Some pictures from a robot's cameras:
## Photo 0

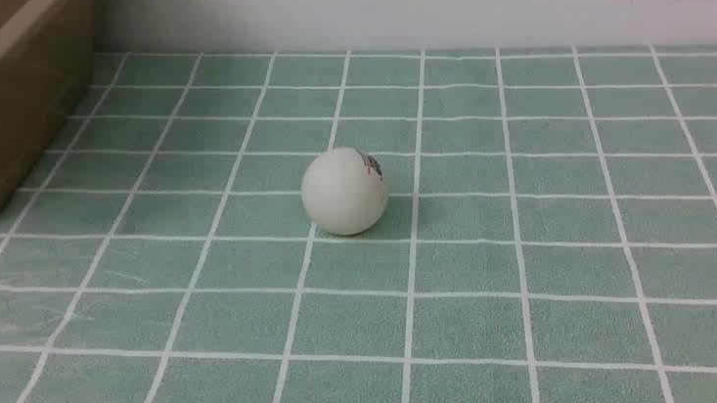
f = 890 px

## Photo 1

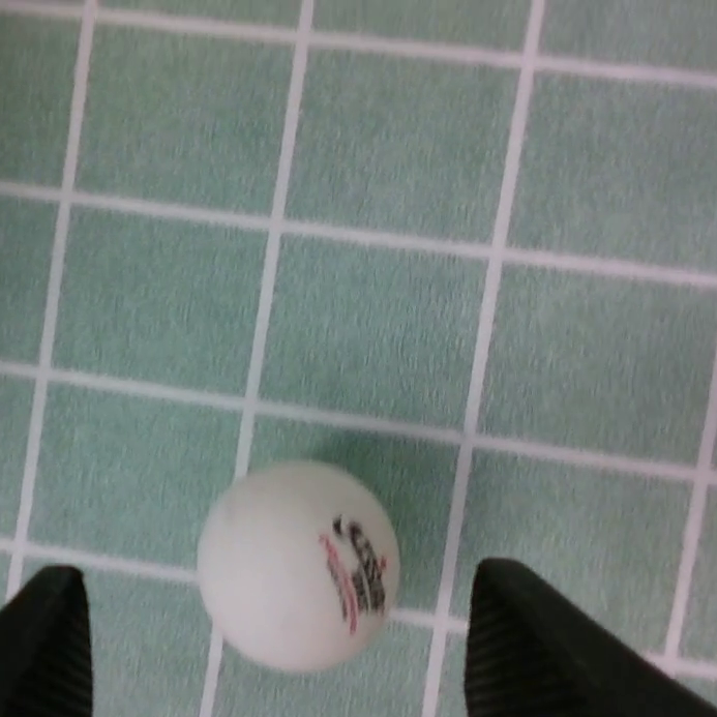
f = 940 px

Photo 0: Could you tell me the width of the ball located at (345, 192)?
4.0 centimeters
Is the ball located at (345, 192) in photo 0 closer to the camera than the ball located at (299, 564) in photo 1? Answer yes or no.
no
